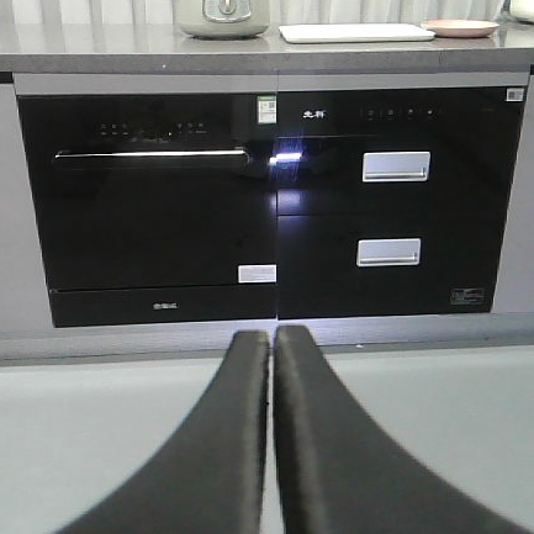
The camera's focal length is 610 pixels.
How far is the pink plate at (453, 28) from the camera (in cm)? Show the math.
Real span ≈ 18.3 cm
Opposite edges: (422, 27), (496, 30)
Span in pixels = √((496 - 422)² + (30 - 27)²) = 74 px
Distance from the camera = focal length · real span / span in pixels = 610 · 18.3 / 74 = 150.9 cm
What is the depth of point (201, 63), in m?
1.360
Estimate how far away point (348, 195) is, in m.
1.519
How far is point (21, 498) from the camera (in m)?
1.237
